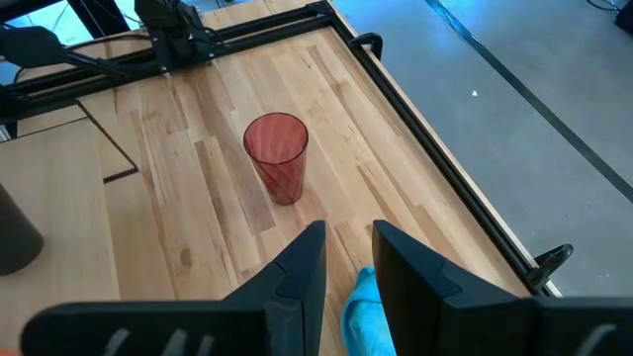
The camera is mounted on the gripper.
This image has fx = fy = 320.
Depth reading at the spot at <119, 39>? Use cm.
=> 78 centimetres.
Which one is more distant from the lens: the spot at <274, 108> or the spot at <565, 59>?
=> The spot at <565, 59>.
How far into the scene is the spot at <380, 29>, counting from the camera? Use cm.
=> 220 centimetres.
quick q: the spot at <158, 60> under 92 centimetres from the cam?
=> Yes.
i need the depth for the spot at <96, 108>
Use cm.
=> 68 centimetres.
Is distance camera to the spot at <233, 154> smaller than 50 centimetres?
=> No.
